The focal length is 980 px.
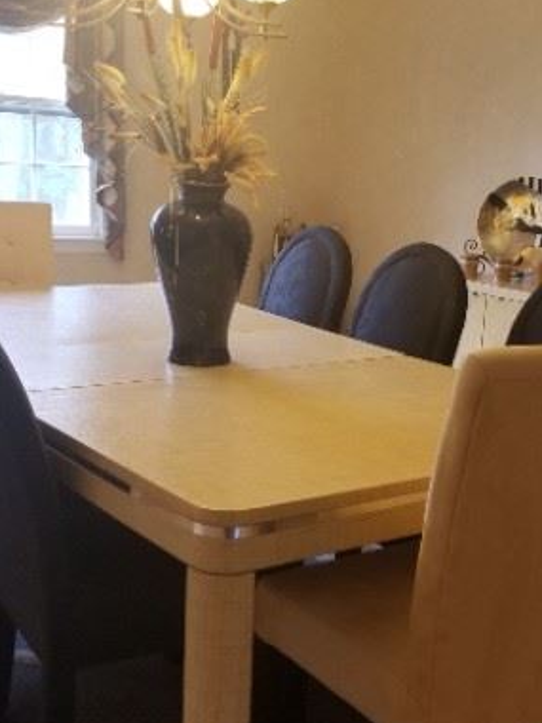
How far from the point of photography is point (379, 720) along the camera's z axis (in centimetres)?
145

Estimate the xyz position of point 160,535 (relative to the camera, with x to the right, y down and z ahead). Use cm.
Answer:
(-16, 26, 145)

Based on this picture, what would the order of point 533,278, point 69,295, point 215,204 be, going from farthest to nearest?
point 533,278
point 69,295
point 215,204

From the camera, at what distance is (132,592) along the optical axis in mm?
1749

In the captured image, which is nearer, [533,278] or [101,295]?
[101,295]

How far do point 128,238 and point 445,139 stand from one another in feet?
5.26

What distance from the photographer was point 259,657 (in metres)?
1.83

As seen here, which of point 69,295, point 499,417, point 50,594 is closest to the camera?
point 499,417

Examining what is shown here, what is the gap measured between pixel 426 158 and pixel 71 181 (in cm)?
172

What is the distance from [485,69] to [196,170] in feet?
8.94

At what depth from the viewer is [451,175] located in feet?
15.2

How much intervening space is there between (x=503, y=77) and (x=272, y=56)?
1340 mm

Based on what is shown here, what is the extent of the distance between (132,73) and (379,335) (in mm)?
2452

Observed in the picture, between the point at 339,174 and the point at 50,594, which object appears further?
the point at 339,174

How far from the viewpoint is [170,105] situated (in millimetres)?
2044

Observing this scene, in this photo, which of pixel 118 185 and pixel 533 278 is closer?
pixel 533 278

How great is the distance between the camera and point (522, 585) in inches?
54.6

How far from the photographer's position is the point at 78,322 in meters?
2.69

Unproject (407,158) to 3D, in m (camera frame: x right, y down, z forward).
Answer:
(0.68, -1.00, 4.86)

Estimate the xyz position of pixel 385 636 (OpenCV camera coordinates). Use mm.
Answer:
(178, 427, 1508)

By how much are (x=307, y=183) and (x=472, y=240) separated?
48.6 inches

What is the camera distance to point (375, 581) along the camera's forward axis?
1.71 metres

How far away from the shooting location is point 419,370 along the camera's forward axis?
2338mm
